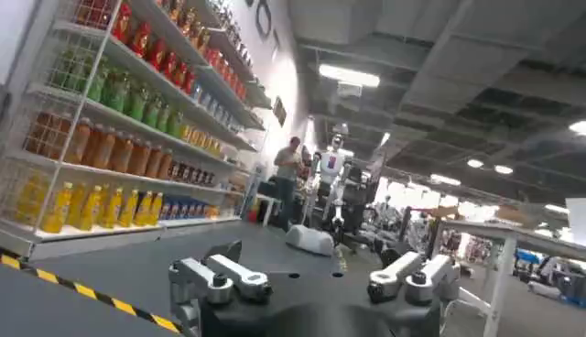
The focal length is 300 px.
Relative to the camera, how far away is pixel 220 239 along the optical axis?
9.364 feet

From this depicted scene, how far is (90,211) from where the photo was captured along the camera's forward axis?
5.118 feet

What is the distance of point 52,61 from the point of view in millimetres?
1327

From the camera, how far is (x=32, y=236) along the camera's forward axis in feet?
4.219
